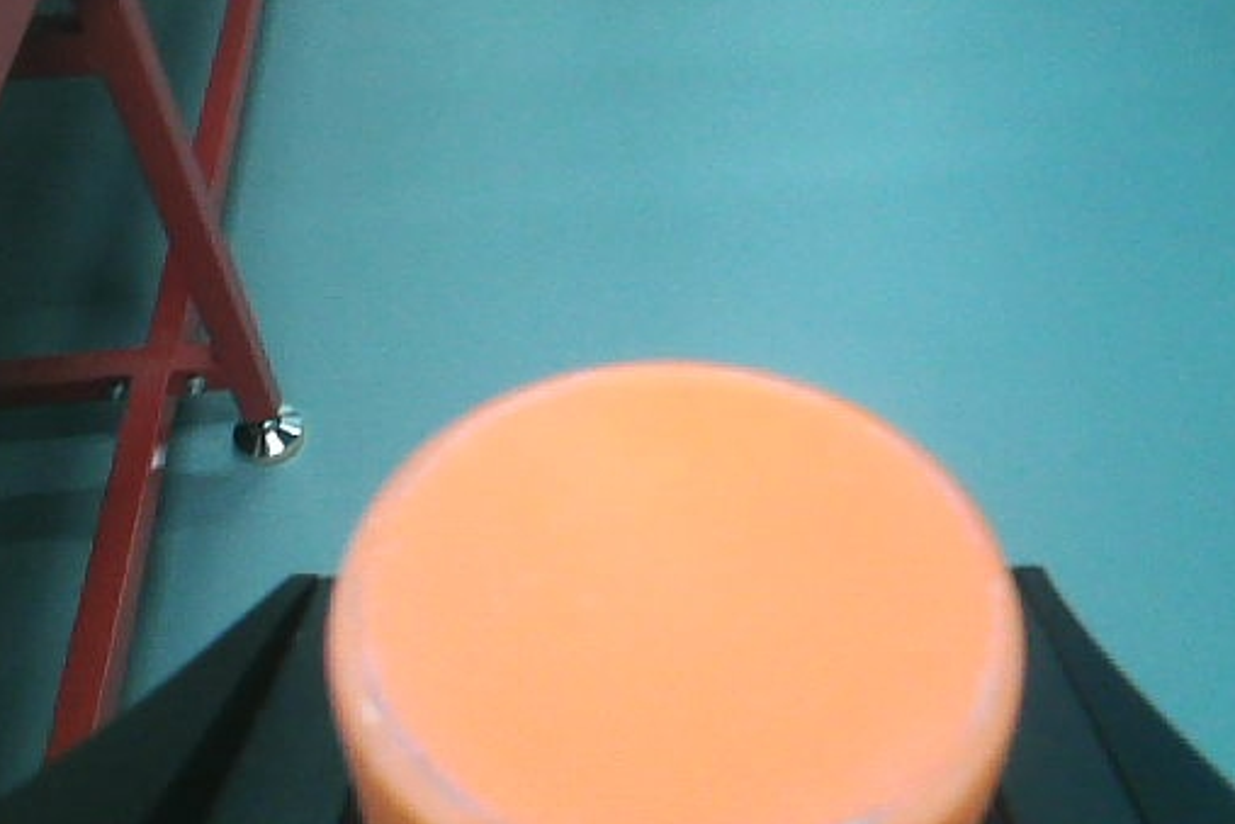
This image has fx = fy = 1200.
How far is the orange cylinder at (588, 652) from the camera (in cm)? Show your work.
True size ≈ 4.9 cm
Endpoints: (326, 652), (1024, 652)
Size in the image = 1024 - 326 = 698 px
Distance from the camera = focal length · true size / size in the image = 1200 · 4.9 / 698 = 8.4 cm
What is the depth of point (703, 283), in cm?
156.7
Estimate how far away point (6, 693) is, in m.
1.185
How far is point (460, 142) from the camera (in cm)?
179.4
